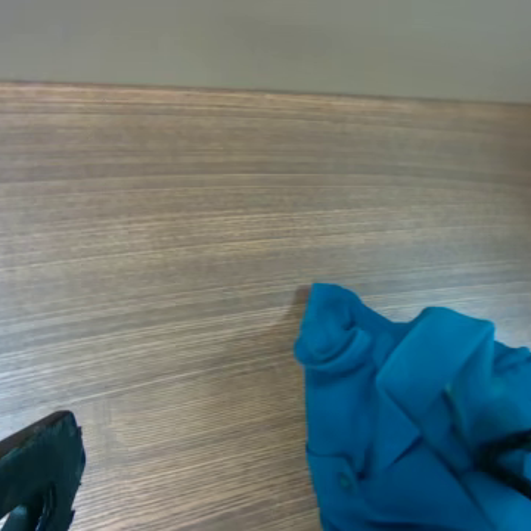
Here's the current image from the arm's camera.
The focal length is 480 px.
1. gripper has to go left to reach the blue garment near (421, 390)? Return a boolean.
False
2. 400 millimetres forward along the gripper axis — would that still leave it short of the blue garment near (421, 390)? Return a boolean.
False
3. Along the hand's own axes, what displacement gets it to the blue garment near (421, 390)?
81 millimetres to the right / 180 millimetres down / 223 millimetres forward
